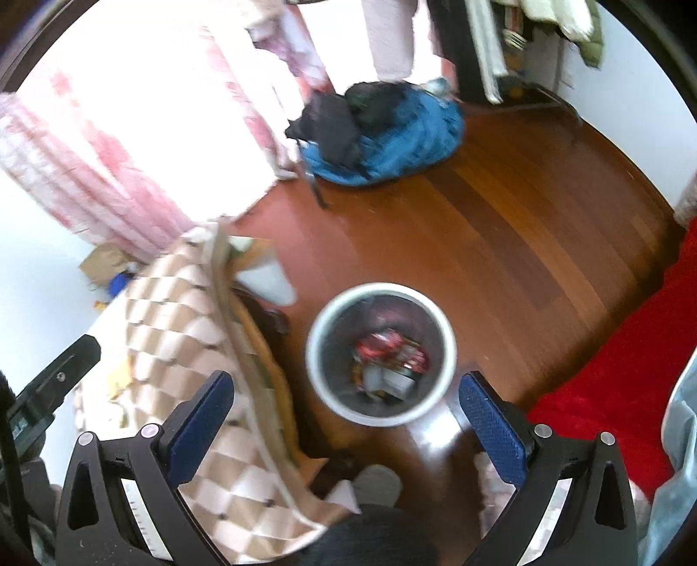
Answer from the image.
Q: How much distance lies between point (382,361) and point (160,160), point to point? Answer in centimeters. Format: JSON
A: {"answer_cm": 103.0}
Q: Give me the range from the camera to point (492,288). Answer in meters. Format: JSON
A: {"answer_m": 0.686}
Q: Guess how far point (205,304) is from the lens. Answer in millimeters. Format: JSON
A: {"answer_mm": 401}
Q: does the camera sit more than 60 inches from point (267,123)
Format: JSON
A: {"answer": false}
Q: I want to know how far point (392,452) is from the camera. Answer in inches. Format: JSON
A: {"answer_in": 23.4}
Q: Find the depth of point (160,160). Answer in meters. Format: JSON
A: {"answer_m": 0.741}
